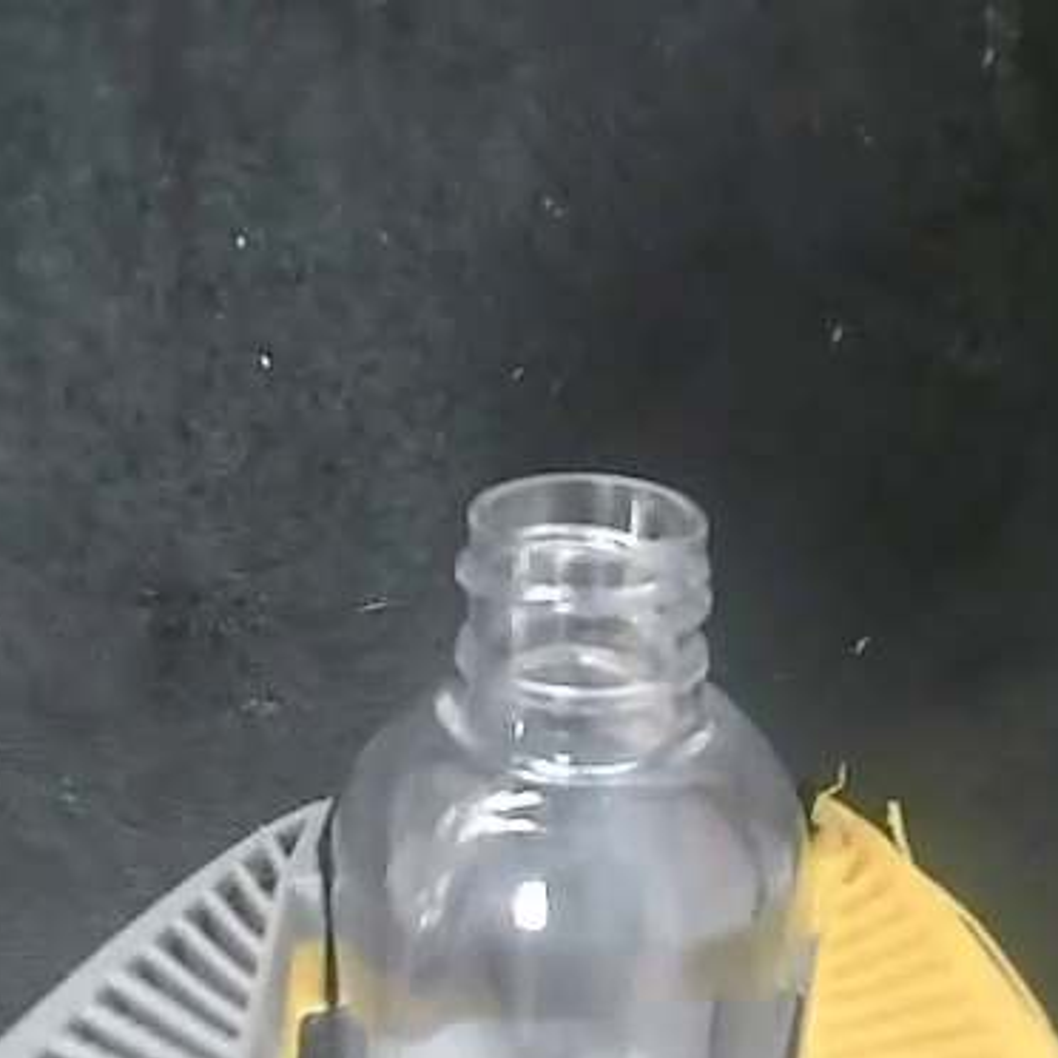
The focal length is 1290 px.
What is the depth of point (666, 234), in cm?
13.5
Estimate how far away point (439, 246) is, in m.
0.135
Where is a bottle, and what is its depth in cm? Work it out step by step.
Pixel: (575, 954)
Edge pixels: (334, 920), (800, 920)
Size in the image = 800 − 334 = 466 px
Real size ≈ 4.2 cm
Depth = focal length × real size ÷ size in the image = 1290 × 4.2 ÷ 466 = 11.6 cm
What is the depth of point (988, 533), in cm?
15.1
